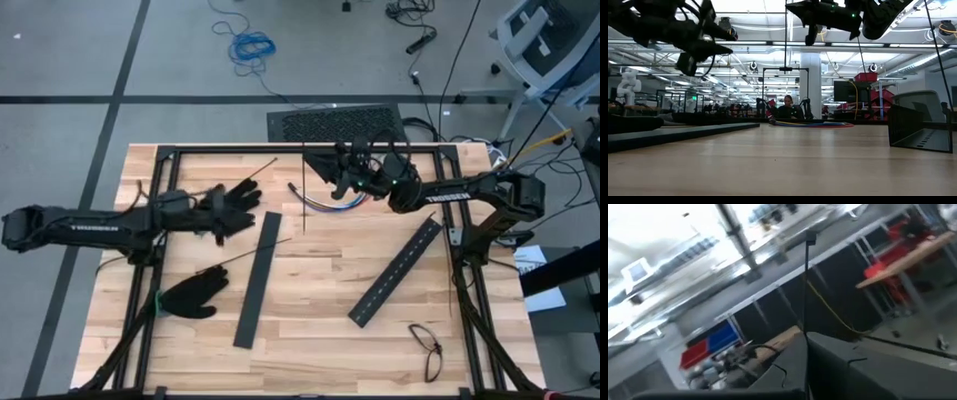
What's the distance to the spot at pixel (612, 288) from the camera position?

3.73m.

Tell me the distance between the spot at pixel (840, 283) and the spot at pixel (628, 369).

4.27m.

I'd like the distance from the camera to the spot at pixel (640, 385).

4.54m.

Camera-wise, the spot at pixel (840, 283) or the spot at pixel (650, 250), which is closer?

The spot at pixel (650, 250).

